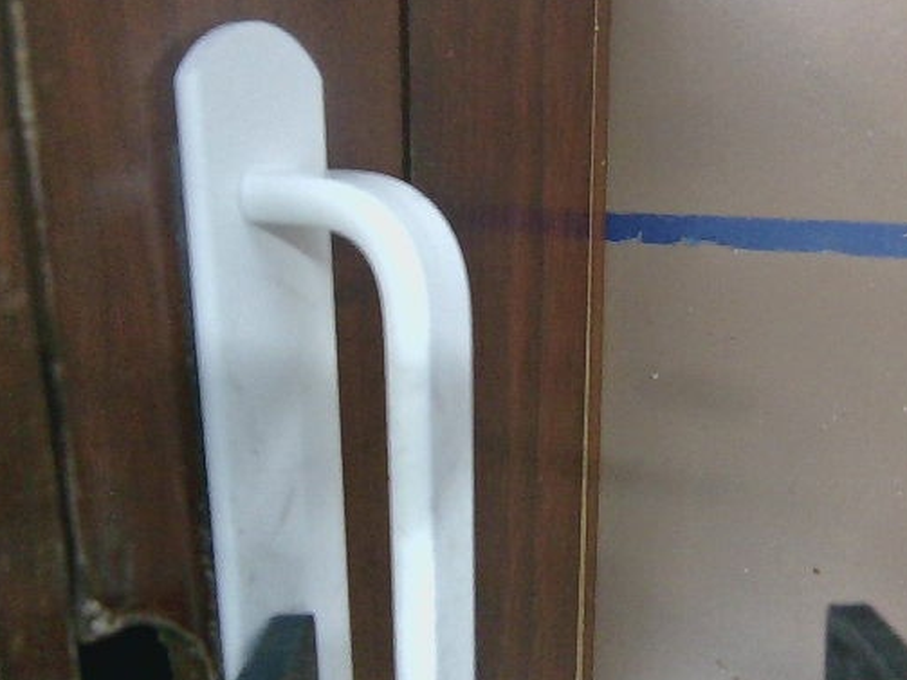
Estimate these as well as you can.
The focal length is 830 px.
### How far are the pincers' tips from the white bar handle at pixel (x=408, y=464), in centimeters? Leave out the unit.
6

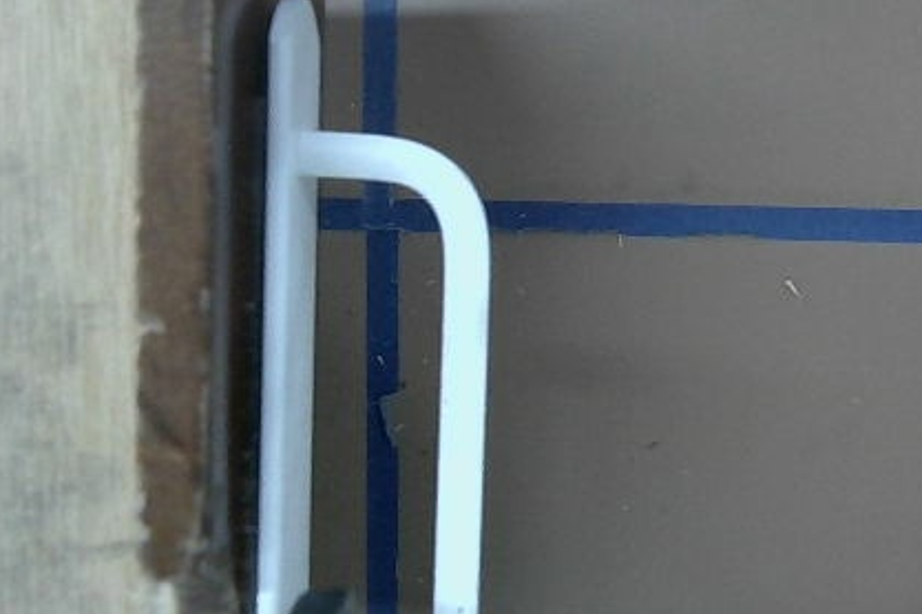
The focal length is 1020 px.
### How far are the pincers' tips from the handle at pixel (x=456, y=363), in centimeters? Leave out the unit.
5

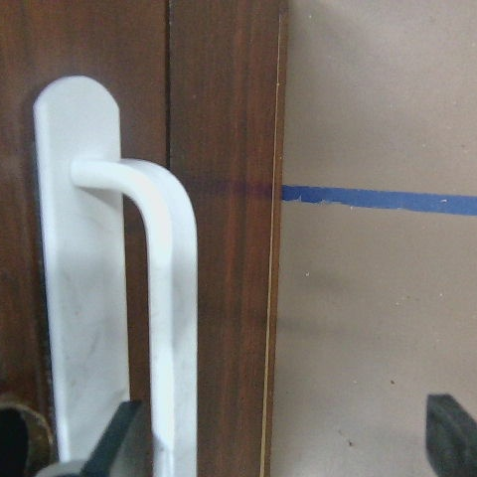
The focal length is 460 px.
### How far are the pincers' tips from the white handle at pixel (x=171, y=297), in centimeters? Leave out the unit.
7

